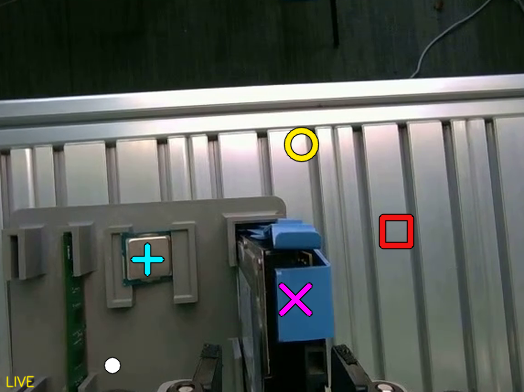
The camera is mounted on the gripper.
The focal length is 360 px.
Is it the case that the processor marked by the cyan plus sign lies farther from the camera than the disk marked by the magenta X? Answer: Yes.
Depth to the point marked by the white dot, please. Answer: Approximately 260mm.
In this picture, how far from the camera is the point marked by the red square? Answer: Approximately 299mm.
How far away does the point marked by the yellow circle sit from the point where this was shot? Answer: Approximately 295mm.
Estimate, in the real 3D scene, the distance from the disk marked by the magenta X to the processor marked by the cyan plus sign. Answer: Approximately 162mm.
